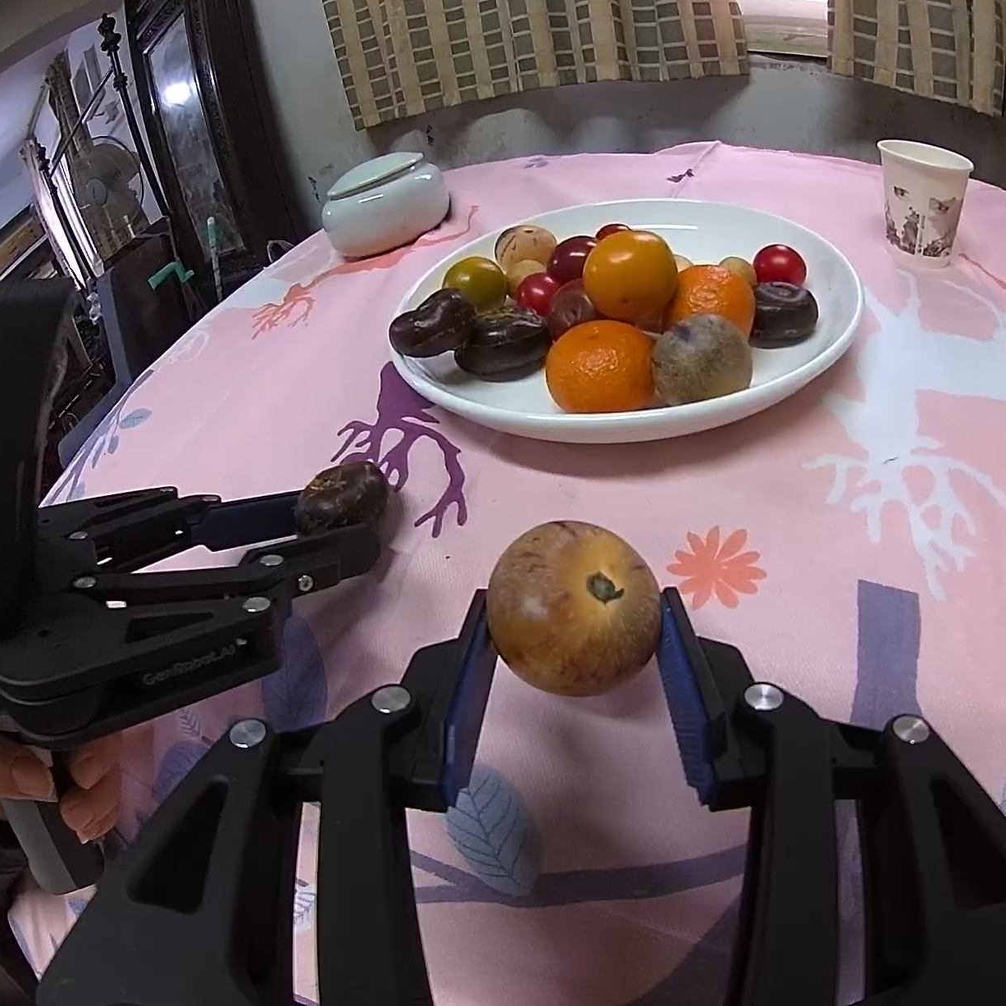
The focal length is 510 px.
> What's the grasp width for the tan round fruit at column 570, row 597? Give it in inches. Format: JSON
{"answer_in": 1.5}
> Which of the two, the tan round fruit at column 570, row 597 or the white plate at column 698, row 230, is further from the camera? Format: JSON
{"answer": "white plate"}
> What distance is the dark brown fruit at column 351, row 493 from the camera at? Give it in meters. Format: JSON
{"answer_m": 0.176}
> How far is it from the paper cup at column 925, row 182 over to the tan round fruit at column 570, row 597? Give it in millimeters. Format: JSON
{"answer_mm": 337}
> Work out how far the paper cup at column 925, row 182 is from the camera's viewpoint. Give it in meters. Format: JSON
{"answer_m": 0.228}
